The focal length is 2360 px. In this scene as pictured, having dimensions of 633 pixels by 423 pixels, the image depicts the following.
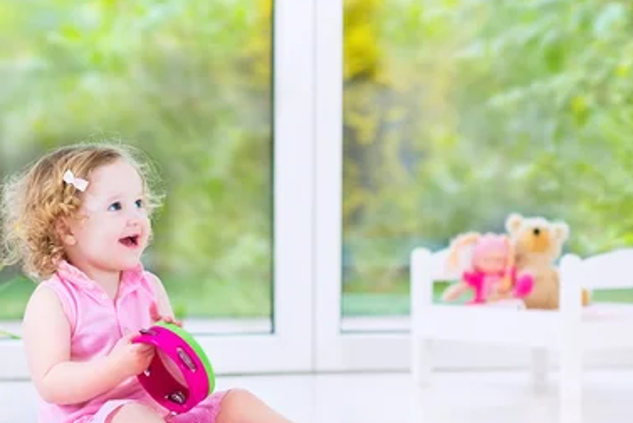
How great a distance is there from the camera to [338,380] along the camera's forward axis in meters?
5.70

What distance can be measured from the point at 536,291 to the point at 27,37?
4.80ft

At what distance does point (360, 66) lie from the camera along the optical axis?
607cm

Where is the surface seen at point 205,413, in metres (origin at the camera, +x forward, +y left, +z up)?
(3.21, 0.15, -0.28)

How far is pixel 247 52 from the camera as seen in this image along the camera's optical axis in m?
6.02

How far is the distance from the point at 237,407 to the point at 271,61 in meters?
2.94

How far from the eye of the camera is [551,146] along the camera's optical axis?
6257mm

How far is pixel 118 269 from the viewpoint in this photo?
3.32 m

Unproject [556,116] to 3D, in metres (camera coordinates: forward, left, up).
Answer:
(6.25, -0.63, 0.25)

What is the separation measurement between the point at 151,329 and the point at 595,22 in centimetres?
350

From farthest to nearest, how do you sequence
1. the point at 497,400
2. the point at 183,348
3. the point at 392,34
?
the point at 392,34
the point at 497,400
the point at 183,348

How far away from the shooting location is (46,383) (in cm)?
311

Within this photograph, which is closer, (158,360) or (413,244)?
(158,360)

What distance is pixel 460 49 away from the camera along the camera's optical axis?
616cm

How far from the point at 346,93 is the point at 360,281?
19.3 inches

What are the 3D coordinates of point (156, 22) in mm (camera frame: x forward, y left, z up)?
(5973, 404, 478)

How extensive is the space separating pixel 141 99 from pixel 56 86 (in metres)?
0.23

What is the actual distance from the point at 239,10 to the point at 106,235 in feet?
9.26

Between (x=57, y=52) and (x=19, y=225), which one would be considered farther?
(x=57, y=52)

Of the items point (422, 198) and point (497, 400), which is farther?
point (422, 198)

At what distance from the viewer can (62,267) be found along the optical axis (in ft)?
10.8

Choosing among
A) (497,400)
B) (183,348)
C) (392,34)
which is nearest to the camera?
(183,348)

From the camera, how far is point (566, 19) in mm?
6272
